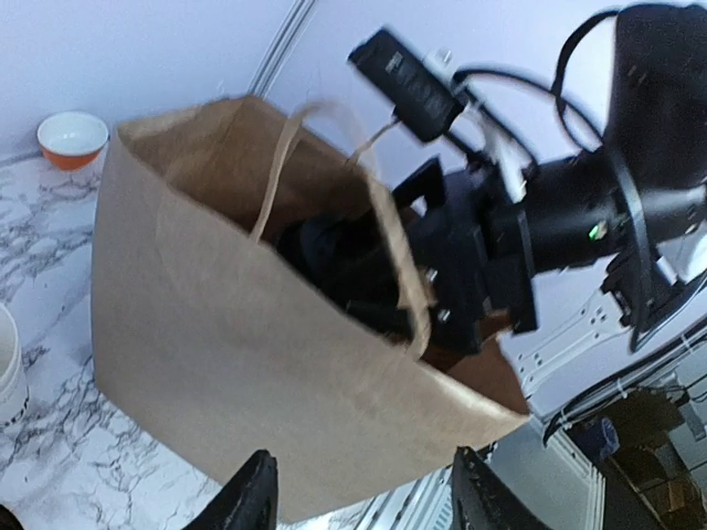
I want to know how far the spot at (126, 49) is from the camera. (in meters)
0.449
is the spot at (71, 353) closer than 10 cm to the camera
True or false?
False
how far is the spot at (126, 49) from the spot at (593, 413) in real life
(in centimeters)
110.4
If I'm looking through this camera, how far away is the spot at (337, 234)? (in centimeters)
21.5
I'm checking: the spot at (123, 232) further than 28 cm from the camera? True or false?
False
